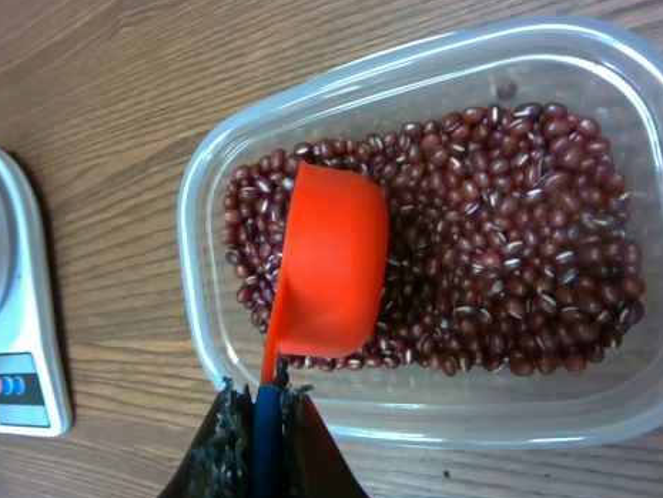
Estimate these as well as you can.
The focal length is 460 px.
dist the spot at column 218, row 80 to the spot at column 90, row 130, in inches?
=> Around 4.3 in, point to point.
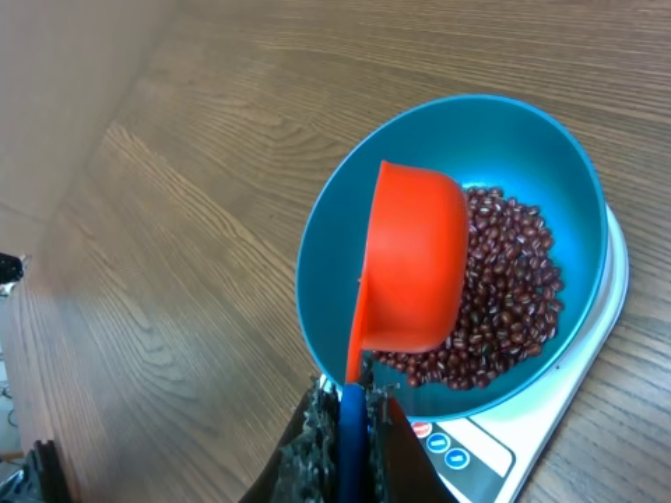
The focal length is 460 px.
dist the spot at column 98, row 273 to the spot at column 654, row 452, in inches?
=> Around 26.8 in, point to point.
